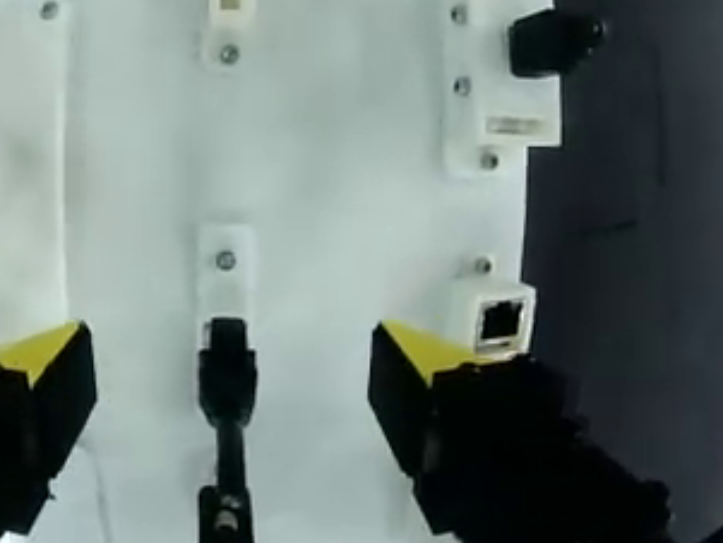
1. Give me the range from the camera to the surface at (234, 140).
13.0 cm
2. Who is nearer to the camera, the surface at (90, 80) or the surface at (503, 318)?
the surface at (90, 80)
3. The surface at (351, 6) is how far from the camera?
13.0 cm
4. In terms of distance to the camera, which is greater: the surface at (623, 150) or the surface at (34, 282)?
the surface at (623, 150)
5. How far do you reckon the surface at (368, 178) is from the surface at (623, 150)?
11.2 cm
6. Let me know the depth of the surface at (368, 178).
14.3 cm
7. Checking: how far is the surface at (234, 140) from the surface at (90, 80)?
4.3 cm
